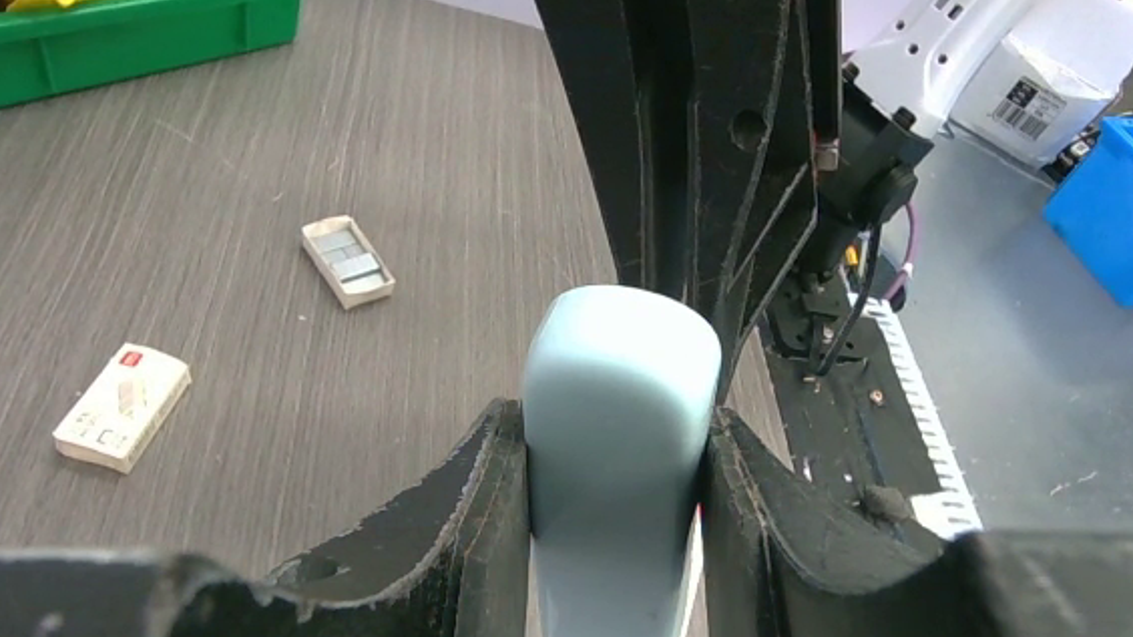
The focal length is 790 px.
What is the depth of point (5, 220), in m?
0.408
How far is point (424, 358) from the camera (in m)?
0.440
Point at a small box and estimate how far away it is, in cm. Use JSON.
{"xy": [113, 422], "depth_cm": 34.3}
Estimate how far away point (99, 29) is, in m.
0.454
